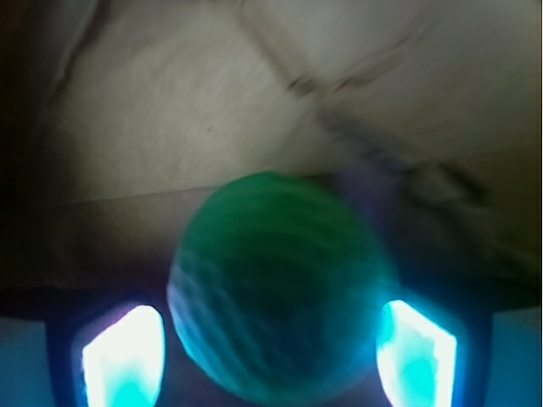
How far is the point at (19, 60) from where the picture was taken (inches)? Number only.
2.7
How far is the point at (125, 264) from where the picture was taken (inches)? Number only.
3.4
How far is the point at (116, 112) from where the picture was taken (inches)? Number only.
2.9
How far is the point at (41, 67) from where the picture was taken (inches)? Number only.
2.8
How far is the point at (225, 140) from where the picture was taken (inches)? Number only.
2.9
